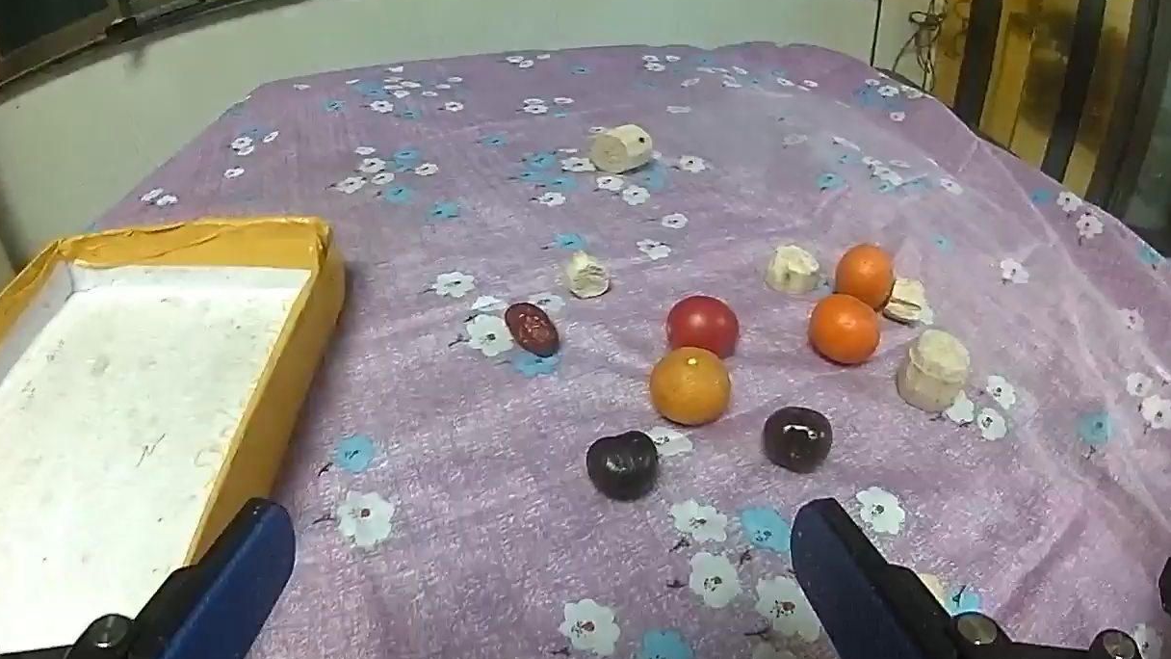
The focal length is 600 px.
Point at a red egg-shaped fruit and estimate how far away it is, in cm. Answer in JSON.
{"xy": [702, 319], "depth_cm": 24.7}
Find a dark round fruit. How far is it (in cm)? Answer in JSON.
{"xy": [798, 436], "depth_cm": 20.3}
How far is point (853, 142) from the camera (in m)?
0.442
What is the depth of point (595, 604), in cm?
17.4
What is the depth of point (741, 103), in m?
0.510
